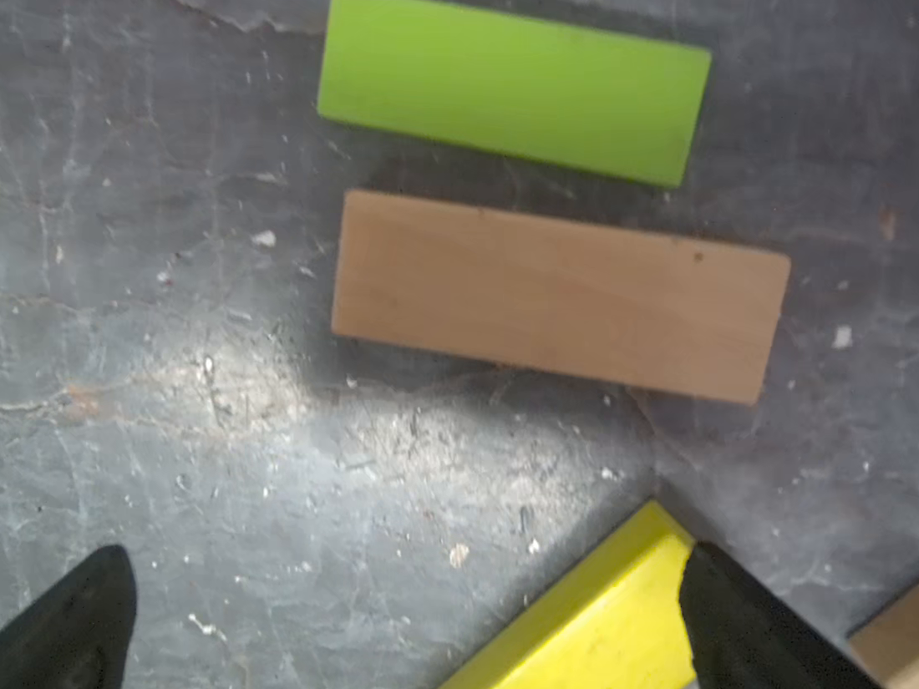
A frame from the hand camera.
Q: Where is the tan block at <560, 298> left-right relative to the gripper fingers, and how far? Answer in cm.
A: Right 3.1 cm.
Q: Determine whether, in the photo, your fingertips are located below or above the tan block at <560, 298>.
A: Below.
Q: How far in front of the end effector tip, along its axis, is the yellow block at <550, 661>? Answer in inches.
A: 0.7 in.
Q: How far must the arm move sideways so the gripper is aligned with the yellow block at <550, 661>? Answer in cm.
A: Right 3.2 cm.
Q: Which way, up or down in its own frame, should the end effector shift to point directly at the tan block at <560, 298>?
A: Up.
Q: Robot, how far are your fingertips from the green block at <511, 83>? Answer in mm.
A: 91 mm.
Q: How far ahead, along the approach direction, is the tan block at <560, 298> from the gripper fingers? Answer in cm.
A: 4.2 cm.
